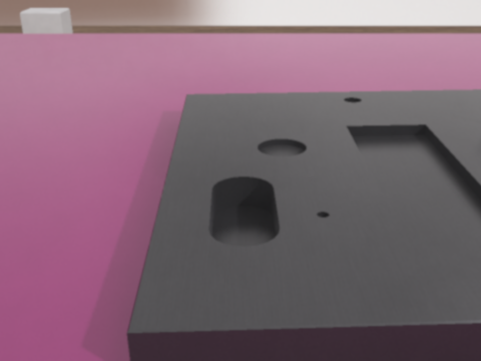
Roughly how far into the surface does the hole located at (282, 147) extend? 0.3 cm
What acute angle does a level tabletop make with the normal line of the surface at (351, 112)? 90°
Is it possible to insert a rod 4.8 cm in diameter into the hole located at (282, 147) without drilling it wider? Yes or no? No
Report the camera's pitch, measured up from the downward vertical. 66°
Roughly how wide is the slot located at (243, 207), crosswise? 2.4 cm
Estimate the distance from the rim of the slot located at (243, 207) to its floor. 1.3 cm
